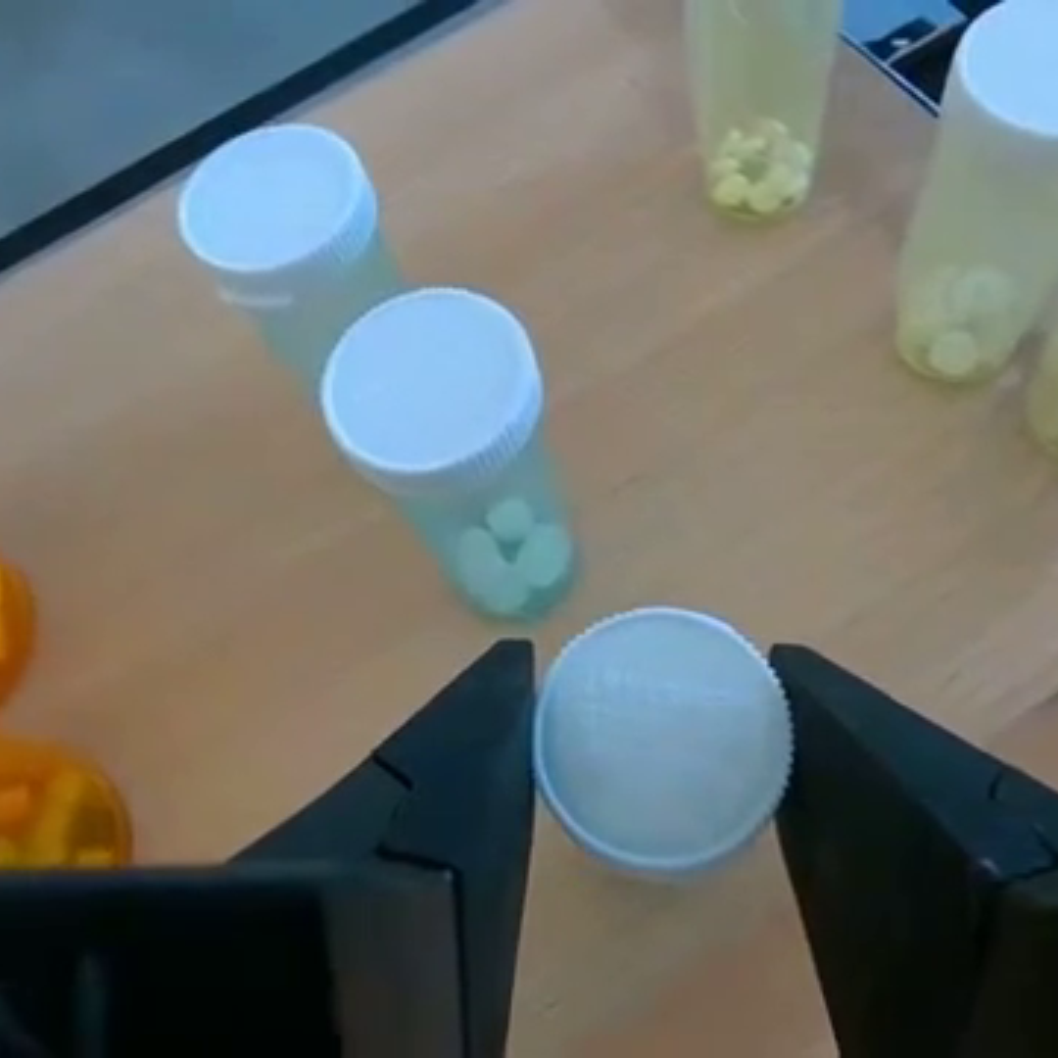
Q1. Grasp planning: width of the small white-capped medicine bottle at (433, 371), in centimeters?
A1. Roughly 2.3 centimeters.

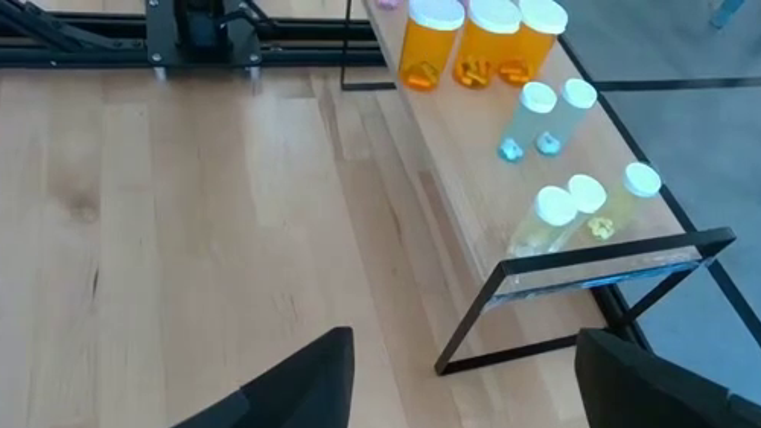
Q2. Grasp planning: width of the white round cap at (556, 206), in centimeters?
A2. Roughly 2.7 centimeters.

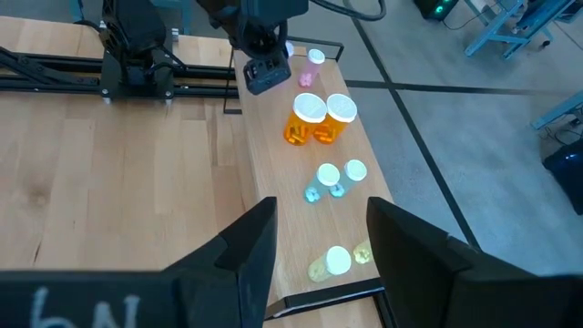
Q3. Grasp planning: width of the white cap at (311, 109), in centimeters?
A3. Roughly 4.5 centimeters.

